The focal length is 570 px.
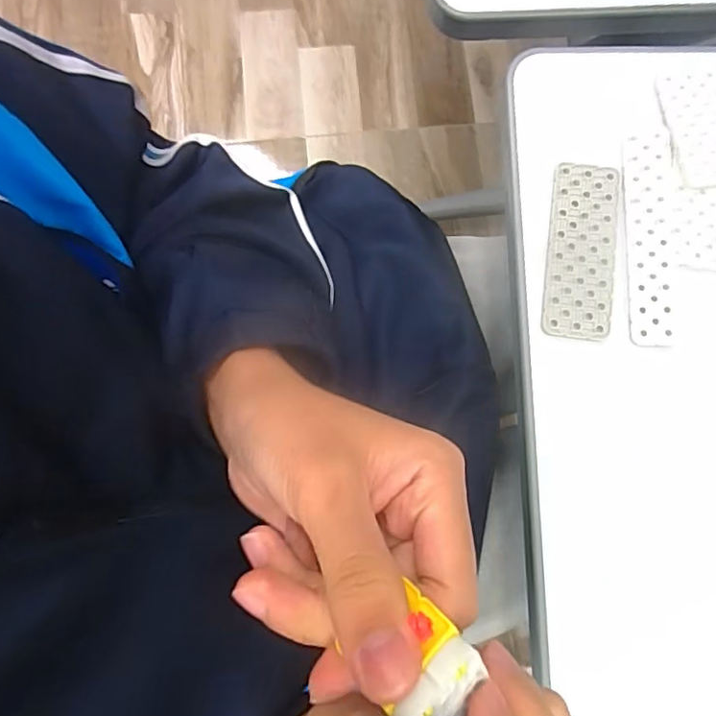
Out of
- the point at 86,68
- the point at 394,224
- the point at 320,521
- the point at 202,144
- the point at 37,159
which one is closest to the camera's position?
the point at 320,521

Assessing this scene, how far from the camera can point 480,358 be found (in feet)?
1.328

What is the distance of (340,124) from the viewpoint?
0.993m

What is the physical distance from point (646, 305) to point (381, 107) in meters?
0.855

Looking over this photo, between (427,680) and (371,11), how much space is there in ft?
3.569

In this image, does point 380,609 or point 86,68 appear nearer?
point 380,609

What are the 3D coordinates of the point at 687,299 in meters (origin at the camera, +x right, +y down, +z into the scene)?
(0.182, -0.032, 0.291)

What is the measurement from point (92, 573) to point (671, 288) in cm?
30.1

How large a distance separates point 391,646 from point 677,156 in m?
0.292

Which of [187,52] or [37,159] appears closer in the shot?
[37,159]

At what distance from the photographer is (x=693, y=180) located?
294 millimetres

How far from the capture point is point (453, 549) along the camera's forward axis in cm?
16.9

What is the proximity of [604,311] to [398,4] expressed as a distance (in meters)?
0.918

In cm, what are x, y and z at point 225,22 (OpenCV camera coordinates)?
(-22.8, -59.3, 98.3)

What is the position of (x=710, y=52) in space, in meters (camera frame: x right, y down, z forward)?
(0.212, -0.183, 0.304)

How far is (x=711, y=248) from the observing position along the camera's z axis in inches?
11.58

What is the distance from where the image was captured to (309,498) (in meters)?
0.172

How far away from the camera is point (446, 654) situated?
14.8 centimetres

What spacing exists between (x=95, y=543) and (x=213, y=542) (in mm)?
63

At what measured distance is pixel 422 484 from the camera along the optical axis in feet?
0.590

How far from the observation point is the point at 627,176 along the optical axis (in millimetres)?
300

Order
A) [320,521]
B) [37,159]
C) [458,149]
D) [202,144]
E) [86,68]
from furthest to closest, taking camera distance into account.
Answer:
[458,149] > [202,144] > [86,68] > [37,159] > [320,521]

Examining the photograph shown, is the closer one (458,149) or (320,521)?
(320,521)
